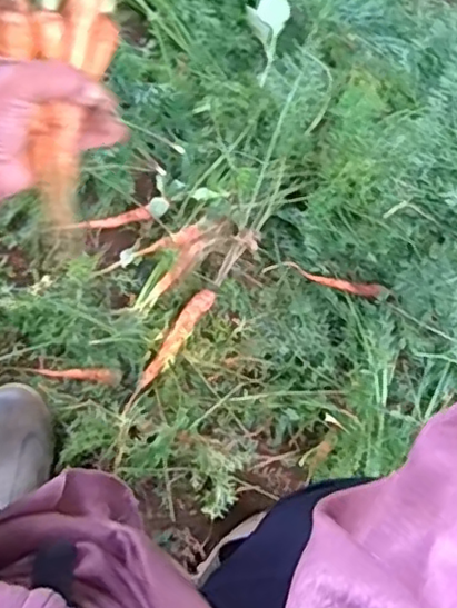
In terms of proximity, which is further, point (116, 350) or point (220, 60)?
point (220, 60)

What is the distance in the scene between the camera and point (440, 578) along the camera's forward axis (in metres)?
0.322

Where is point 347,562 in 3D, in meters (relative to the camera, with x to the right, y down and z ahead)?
(0.060, 0.130, 0.350)

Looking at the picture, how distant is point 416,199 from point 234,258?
0.737 feet

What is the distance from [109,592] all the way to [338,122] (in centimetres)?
55.8

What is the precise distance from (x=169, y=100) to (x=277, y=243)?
22.4 cm

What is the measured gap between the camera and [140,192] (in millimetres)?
843

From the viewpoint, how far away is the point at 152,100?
84.3cm

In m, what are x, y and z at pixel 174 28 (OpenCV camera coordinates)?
(-0.069, -0.350, 0.869)

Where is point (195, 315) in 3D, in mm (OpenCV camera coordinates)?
(-38, 12, 800)

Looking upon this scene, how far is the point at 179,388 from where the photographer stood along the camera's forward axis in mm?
776

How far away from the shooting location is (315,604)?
14.38 inches

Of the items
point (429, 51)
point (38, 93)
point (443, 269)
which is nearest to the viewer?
point (38, 93)

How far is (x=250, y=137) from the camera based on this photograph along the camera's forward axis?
2.738 feet

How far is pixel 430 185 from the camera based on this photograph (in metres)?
0.794

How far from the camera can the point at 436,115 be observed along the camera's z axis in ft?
2.614

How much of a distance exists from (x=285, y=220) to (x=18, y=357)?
1.137 feet

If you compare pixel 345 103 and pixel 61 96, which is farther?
pixel 345 103

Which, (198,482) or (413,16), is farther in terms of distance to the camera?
(413,16)

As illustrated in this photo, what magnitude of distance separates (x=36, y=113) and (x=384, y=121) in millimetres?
487

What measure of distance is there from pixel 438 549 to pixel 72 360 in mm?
551

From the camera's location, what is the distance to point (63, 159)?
17.67 inches

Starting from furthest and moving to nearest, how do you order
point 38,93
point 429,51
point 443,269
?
point 429,51
point 443,269
point 38,93
